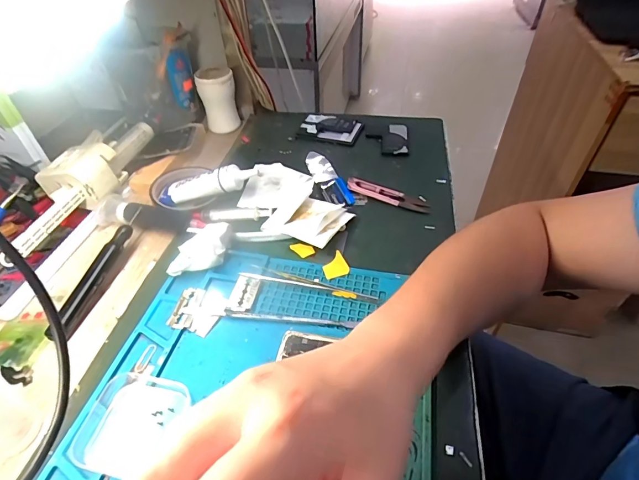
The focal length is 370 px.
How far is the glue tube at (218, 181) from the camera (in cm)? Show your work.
Edge pixels: (167, 193), (258, 171)
Physical size ≈ 11.0 cm
Apparent size = √((258 − 167)² + (193 − 171)²) = 94 px
Distance from the camera = focal length × physical size ÷ apparent size = 370 × 11.0 ÷ 94 = 43.3 cm
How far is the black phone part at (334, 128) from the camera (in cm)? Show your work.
Edge pixels: (300, 123), (360, 132)
Physical size ≈ 9.1 cm
Apparent size = √((360 − 300)² + (132 − 123)²) = 61 px
Distance from the camera = focal length × physical size ÷ apparent size = 370 × 9.1 ÷ 61 = 55.2 cm
